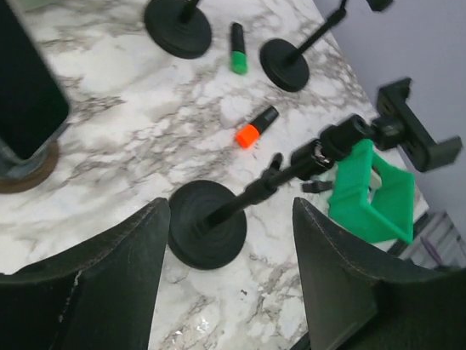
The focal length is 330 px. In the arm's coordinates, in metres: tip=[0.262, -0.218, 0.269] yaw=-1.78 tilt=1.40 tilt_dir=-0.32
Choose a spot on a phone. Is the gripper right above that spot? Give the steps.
Phone: pixel (19, 99)
Going straight down, the gripper lands at: (105, 281)
Offset right in the image ≈ -0.111 m
Offset up in the image ≈ 0.114 m
Image right, in the arm's axes = (cos(yaw), sin(yaw)) = (cos(-1.78), sin(-1.78)) = (-0.208, -0.978)
Image up, in the arm's axes = (-sin(yaw), cos(yaw)) = (0.978, -0.208)
Move = offset right × image right + offset up × image up = -0.111 × (-0.208, -0.978) + 0.114 × (0.978, -0.208) = (0.135, 0.085) m
New position = tip + move = (0.262, -0.218) + (0.135, 0.085) = (0.397, -0.133) m
Length of the move = √(0.135² + 0.085²) = 0.160 m
Lined up (within 0.02 m)? 0.160 ≥ 0.02, so no
